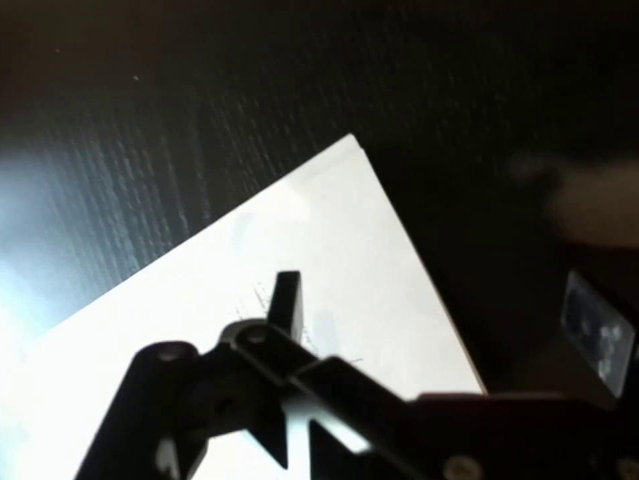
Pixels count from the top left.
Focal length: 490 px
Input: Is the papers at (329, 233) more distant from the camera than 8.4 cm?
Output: Yes.
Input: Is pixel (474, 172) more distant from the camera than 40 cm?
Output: No.
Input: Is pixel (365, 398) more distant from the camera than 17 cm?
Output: No.
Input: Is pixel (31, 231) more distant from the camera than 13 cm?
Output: Yes.
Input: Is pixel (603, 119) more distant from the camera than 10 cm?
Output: Yes.
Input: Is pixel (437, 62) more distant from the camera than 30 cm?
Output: No.
